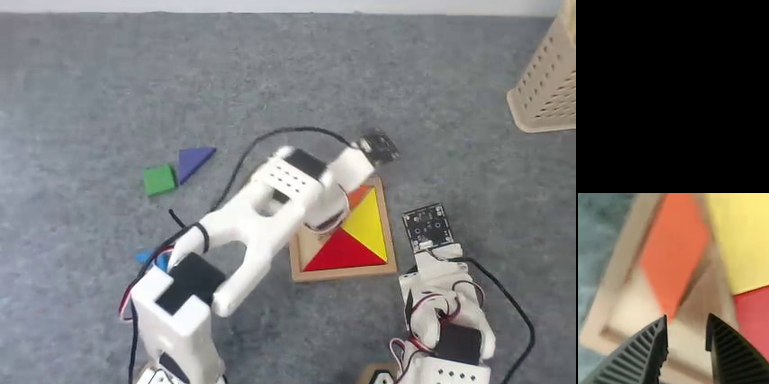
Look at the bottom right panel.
distance camera the orange parallelogram at (675,245)
(A) 7 cm
(B) 36 cm
(C) 21 cm
(D) 12 cm
(D)
I'd like the distance from the camera to the surface at (714,200).
(A) 18 cm
(B) 7 cm
(C) 30 cm
(D) 11 cm
(D)
I want to know how far the surface at (714,200) is from the surface at (597,246).
(A) 6 cm
(B) 28 cm
(C) 61 cm
(D) 13 cm
(A)
Looking at this photo, what's the depth of the surface at (768,377)?
(A) 8 cm
(B) 6 cm
(A)
